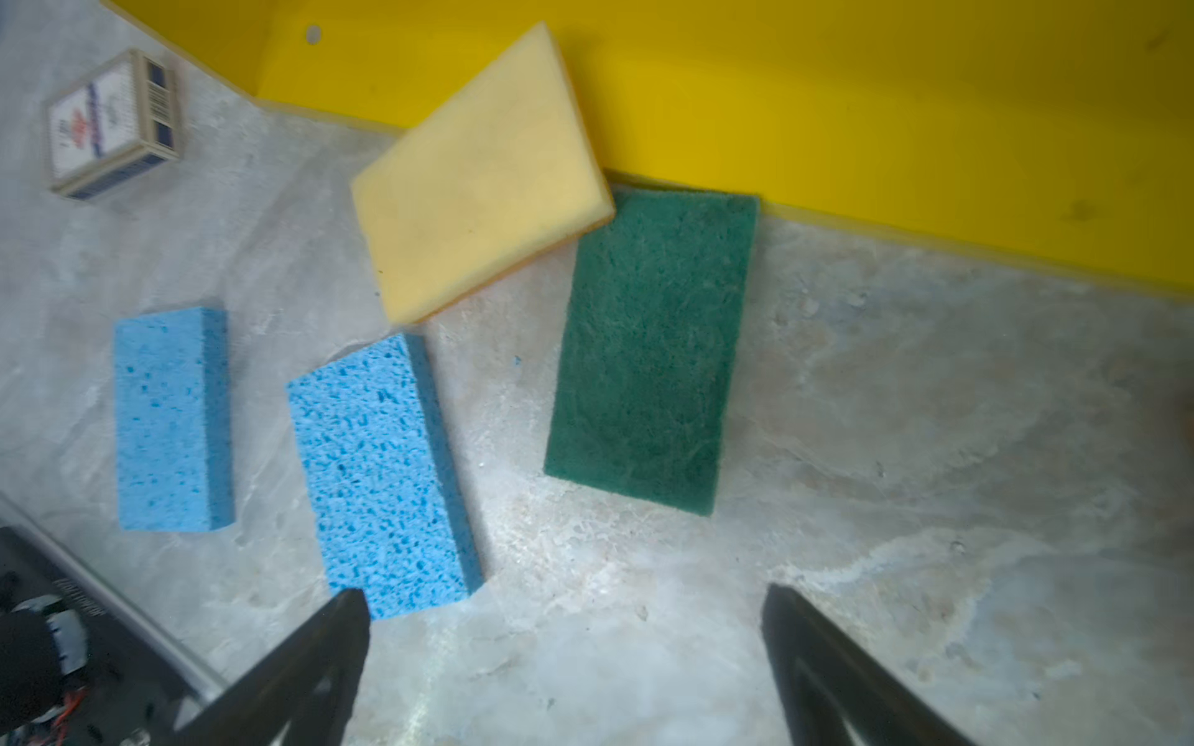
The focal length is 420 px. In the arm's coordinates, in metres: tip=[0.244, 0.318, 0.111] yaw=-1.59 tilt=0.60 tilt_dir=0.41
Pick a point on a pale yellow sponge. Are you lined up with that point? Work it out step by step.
Pale yellow sponge: pixel (481, 174)
Going straight down, the gripper lands at: (618, 509)
Offset right in the picture ≈ -0.050 m
Offset up in the picture ≈ 0.133 m
Picture right, in the arm's axes = (cos(yaw), sin(yaw)) = (cos(-1.59), sin(-1.59)) = (-0.019, -1.000)
Picture up, in the arm's axes = (-sin(yaw), cos(yaw)) = (1.000, -0.019)
Move = offset right * picture right + offset up * picture up = -0.050 * (-0.019, -1.000) + 0.133 * (1.000, -0.019) = (0.134, 0.047) m
Goal = tip + move = (0.244, 0.318) + (0.134, 0.047) = (0.378, 0.365) m
Length of the move = sqrt(0.134^2 + 0.047^2) = 0.142 m
Lined up (within 0.02 m)? 0.142 >= 0.02, so no
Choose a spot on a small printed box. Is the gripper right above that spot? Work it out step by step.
Small printed box: pixel (112, 126)
Going straight down, the gripper lands at: (618, 509)
Offset right in the picture ≈ -0.302 m
Offset up in the picture ≈ 0.204 m
Picture right, in the arm's axes = (cos(yaw), sin(yaw)) = (cos(-1.59), sin(-1.59)) = (-0.019, -1.000)
Picture up, in the arm's axes = (-sin(yaw), cos(yaw)) = (1.000, -0.019)
Move = offset right * picture right + offset up * picture up = -0.302 * (-0.019, -1.000) + 0.204 * (1.000, -0.019) = (0.210, 0.298) m
Goal = tip + move = (0.244, 0.318) + (0.210, 0.298) = (0.454, 0.616) m
Length of the move = sqrt(0.210^2 + 0.298^2) = 0.365 m
Lined up (within 0.02 m)? 0.365 >= 0.02, so no
